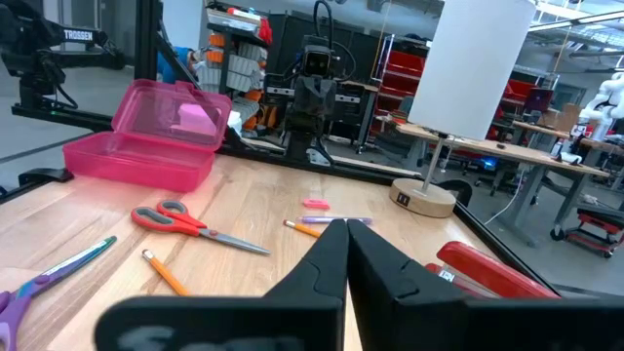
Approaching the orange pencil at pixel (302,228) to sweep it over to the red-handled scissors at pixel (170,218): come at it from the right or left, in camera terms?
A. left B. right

B

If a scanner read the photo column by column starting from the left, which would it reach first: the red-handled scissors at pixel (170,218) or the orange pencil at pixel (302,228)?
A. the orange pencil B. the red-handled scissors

B

